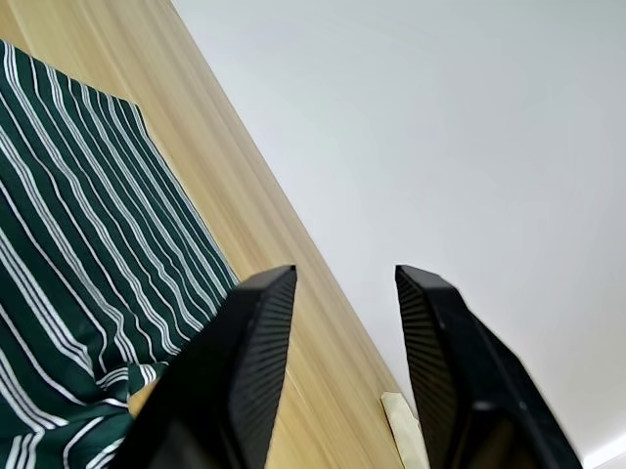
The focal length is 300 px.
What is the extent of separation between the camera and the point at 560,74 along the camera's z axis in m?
0.555

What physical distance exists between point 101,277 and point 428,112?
0.614 metres

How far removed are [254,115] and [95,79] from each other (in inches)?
14.50

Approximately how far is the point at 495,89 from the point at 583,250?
36.6 centimetres

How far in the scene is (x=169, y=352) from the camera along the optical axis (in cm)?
23.0

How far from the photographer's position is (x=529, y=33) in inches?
21.69

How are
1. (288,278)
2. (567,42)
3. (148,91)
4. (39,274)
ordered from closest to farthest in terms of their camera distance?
(288,278), (39,274), (148,91), (567,42)

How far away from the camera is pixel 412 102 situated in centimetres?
59.8

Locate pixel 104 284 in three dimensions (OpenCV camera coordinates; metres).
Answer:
(-0.153, 0.022, 0.210)

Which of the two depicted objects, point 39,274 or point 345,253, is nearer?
point 39,274

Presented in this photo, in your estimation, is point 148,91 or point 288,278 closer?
point 288,278

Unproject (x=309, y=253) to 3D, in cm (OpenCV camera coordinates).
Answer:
(-2.4, 0.1, 64.8)

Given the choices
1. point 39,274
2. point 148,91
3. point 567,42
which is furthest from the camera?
point 567,42

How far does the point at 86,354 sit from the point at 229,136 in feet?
1.600

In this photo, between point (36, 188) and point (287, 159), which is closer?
point (36, 188)

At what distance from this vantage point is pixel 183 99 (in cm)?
47.7

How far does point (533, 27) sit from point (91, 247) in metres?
0.779

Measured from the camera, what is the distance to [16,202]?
7.13 inches

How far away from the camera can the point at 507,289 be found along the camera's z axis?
0.630 meters

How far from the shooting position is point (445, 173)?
0.610m

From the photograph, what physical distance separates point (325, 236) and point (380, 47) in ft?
1.296

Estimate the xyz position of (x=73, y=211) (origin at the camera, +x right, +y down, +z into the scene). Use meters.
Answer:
(-0.180, -0.030, 0.216)

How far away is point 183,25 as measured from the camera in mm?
640
